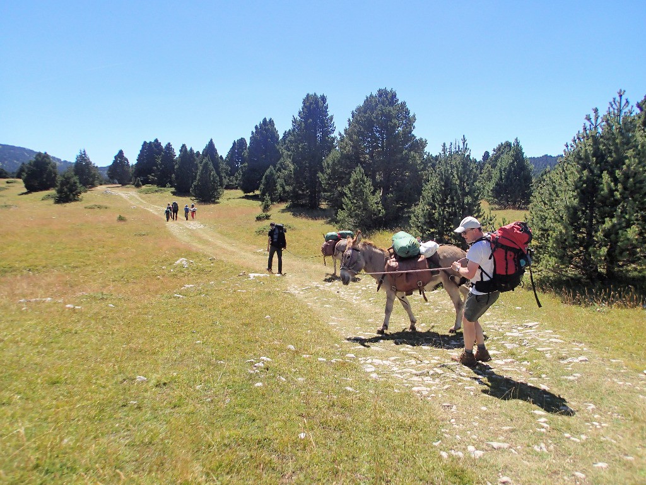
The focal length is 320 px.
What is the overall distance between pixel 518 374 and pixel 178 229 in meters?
37.9

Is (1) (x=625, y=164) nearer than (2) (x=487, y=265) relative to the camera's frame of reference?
No

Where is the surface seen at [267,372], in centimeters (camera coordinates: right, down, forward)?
(-107, 249, 611)

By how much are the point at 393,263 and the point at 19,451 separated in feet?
26.7

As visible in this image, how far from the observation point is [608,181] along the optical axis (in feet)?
38.4

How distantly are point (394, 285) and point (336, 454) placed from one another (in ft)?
19.4

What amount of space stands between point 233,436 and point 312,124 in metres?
54.8

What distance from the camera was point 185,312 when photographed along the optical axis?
10500mm

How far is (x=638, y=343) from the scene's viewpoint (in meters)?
7.28

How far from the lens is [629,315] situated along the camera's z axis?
30.1ft

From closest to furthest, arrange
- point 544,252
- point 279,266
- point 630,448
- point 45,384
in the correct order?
point 630,448 → point 45,384 → point 544,252 → point 279,266

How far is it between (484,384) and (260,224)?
117ft

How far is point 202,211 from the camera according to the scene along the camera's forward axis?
5466cm

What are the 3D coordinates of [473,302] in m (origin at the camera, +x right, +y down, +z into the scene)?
(3.02, 1.21, 6.40)

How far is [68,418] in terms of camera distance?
4.07 metres

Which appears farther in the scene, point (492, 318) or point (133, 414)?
point (492, 318)

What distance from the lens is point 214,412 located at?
4.66 meters

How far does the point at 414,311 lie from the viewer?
11953mm

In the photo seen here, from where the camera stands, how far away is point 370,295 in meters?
14.3

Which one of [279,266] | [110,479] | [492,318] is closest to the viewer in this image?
[110,479]

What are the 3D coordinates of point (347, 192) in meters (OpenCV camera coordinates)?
(2.57, -5.25, 33.81)

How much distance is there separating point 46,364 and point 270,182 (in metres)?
59.0

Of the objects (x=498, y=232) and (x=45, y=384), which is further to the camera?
(x=498, y=232)
